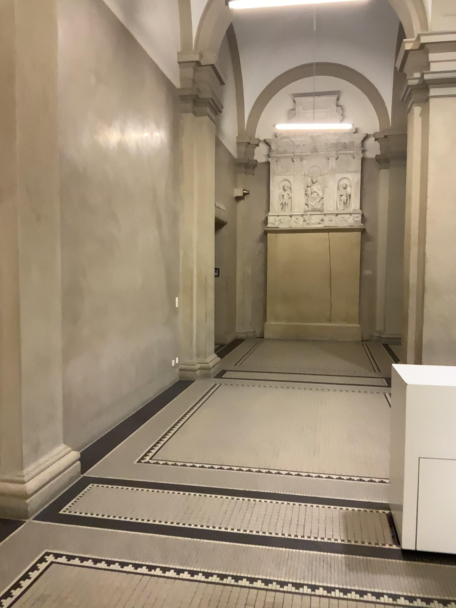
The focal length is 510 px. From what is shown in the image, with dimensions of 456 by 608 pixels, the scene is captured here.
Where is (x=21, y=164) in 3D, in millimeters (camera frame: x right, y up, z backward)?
(-1355, 879, -3342)

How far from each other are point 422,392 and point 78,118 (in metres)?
3.59

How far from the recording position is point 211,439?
482cm

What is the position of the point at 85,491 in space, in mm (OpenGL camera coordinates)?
(-1030, -1414, -3693)

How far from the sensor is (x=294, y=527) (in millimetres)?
3219

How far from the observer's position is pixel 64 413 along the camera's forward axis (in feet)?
13.9

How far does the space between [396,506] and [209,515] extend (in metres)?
1.29

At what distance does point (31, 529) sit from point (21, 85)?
2.88 metres

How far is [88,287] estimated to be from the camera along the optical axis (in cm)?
456

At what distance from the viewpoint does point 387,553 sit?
292 centimetres

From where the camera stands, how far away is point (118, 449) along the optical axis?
15.1 ft

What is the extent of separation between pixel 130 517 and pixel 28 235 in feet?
6.49

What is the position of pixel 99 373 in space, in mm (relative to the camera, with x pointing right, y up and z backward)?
(-1223, -726, -4875)

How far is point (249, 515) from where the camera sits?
11.1 feet

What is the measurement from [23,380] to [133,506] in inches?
44.9

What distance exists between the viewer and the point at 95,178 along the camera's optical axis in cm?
472

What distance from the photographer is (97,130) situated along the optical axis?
15.8 feet

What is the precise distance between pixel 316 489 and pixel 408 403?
1.27 metres
